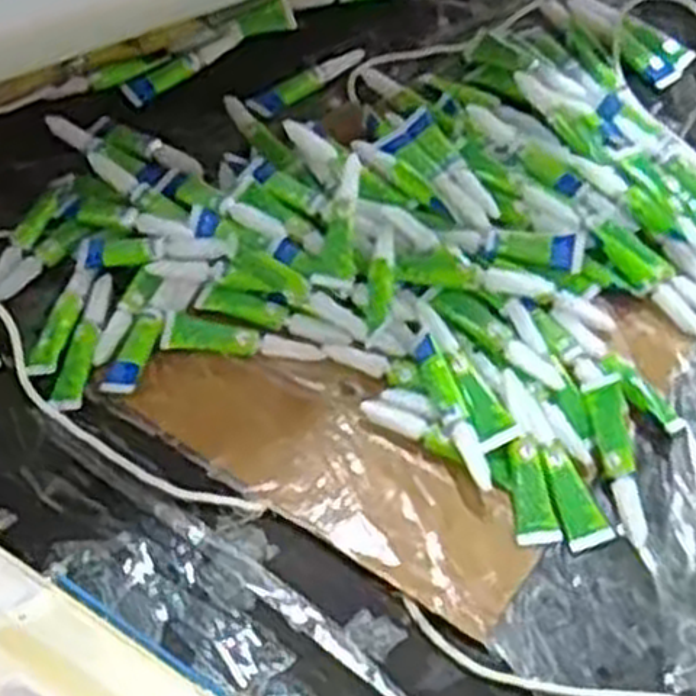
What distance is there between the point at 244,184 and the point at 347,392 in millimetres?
133

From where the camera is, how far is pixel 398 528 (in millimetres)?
513

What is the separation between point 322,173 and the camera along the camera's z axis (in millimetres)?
598

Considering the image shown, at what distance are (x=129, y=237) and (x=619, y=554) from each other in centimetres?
28.8

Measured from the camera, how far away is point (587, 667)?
0.49 meters

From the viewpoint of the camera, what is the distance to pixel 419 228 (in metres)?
0.58

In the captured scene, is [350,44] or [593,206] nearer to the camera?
[593,206]

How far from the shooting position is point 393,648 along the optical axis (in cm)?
48.5

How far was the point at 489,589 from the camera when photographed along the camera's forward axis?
0.50 m

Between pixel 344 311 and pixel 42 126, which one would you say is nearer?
pixel 344 311

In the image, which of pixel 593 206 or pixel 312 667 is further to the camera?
pixel 593 206

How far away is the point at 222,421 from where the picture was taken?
0.54 m

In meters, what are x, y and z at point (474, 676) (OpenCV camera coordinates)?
(0.054, 0.141, 0.481)

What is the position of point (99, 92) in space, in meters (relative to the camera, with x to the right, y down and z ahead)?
(-0.149, -0.153, 0.660)

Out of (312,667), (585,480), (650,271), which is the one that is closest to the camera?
(312,667)

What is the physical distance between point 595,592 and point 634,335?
13.6cm

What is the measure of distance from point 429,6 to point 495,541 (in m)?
0.37

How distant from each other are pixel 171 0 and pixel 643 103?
0.986 ft

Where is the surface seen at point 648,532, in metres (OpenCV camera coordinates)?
(0.137, 0.085, 0.525)

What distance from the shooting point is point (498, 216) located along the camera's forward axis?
59.0cm

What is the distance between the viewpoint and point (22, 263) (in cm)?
57.8

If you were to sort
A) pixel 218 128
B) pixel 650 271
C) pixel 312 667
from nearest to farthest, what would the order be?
pixel 312 667, pixel 650 271, pixel 218 128

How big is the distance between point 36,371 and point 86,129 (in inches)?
6.59
